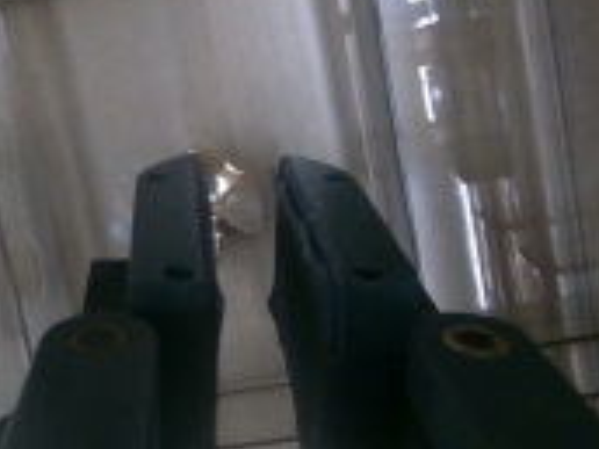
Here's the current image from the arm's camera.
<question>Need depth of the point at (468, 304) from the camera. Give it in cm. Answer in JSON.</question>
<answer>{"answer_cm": 13.1}</answer>
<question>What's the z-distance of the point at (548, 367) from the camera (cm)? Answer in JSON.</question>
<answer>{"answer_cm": 7.0}</answer>
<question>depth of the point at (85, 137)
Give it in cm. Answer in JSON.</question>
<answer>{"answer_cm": 11.9}</answer>
